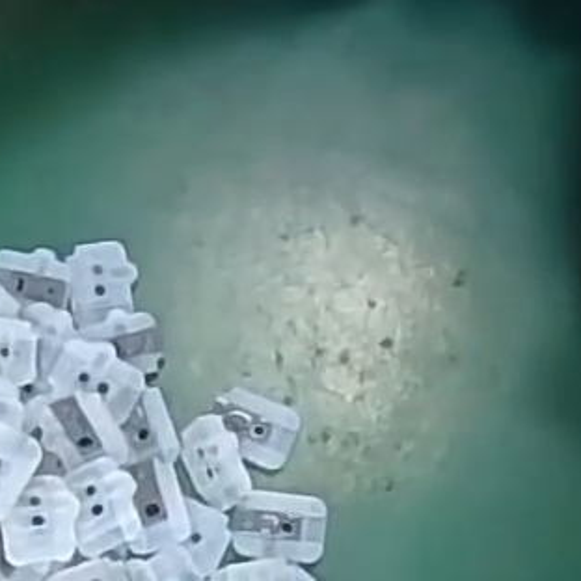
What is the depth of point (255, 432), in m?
0.266
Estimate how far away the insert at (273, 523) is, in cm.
25.8
